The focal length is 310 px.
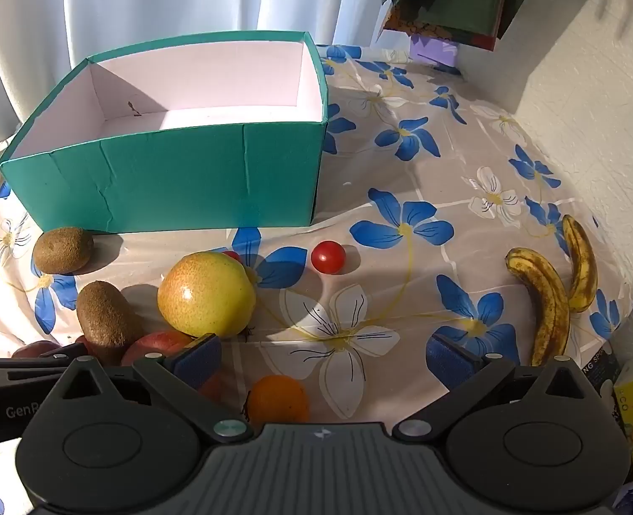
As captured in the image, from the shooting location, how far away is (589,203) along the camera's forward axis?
360 millimetres

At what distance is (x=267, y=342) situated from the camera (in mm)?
218

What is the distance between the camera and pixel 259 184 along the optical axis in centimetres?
22.4

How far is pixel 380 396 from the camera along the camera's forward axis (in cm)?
20.4

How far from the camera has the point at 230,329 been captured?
0.181 meters

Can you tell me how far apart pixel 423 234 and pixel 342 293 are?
0.340ft

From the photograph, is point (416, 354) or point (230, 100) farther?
point (230, 100)

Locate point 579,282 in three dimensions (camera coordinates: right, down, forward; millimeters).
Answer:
(292, 27, 257)

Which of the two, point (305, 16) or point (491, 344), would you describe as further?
point (305, 16)

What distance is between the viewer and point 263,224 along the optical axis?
0.867ft

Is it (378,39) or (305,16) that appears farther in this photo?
(378,39)

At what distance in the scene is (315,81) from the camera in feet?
0.831

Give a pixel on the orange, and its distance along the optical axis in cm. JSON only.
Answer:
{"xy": [279, 399], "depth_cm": 16.8}

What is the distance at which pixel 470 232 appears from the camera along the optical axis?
29.4 centimetres

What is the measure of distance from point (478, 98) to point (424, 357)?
51.1 centimetres

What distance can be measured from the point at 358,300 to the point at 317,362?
0.059 meters

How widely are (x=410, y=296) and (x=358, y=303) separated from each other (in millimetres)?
45

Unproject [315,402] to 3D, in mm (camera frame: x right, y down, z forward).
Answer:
(-1, 99, 199)

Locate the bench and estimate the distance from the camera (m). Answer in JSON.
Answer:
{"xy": [403, 180], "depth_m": 0.321}
